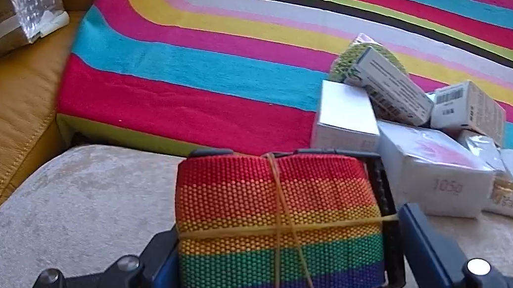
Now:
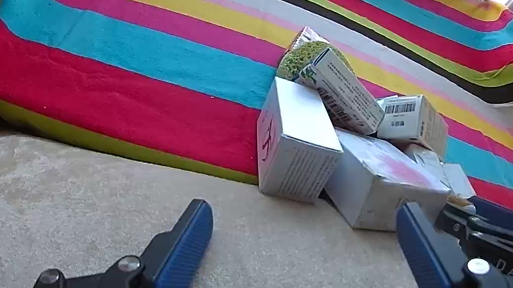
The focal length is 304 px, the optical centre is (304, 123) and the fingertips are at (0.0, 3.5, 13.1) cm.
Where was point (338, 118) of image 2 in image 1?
[388, 113]
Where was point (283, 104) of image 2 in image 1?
[324, 101]
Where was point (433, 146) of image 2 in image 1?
[487, 131]
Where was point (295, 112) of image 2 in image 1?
[335, 107]
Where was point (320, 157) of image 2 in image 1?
[358, 142]
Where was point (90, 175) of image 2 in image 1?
[153, 170]
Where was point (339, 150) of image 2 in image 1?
[376, 135]
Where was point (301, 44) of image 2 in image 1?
[349, 48]
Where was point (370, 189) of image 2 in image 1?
[402, 170]
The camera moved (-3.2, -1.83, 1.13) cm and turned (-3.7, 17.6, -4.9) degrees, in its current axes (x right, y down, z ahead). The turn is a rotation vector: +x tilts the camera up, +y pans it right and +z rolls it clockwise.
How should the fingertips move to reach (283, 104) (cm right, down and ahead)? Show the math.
Same point in image 1: (324, 101)
Lens distortion: small
With the camera's turn undone = (324, 101) rotated by (3.7, -17.6, 4.9) degrees = (232, 78)
Shift in x = 232 - 283 = -51 px
Pixels from centre = 232 - 304 = -72 px
Depth = (focal length * move right - pixels from centre * move ahead) / shift = (304 * (-3.2) - (-72) * 1.13) / (-51) = (-972.8 - (-81.36)) / (-51) = -891.44 / (-51) = 17.5 cm
Right of the camera = (x - centre x) * depth / focal length = (283 - 304) * 17.5 / 304 = -1.2 cm
Down from the camera = (y - centre y) * depth / focal length = (104 - 123) * 17.5 / 304 = -1.1 cm
Offset = (right, down, depth) - fingertips = (-1.2, -1.1, 17.5) - (0.0, 3.5, 13.1) = (-1.2, -4.6, 4.4) cm
Would the fingertips close on that exact spot? no
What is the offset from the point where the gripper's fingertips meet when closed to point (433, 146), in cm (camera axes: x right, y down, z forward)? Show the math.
Same point in image 1: (487, 131)
Lens distortion: too large to triangulate
Depth ≈ 24.4 cm
Right of the camera ≈ 11.1 cm
Down from the camera ≈ 1.9 cm
Offset = (right, down, depth) - fingertips = (11.1, 1.9, 24.4) - (0.0, 3.5, 13.1) = (11.1, -1.6, 11.3) cm
Would the fingertips close on that exact spot? no
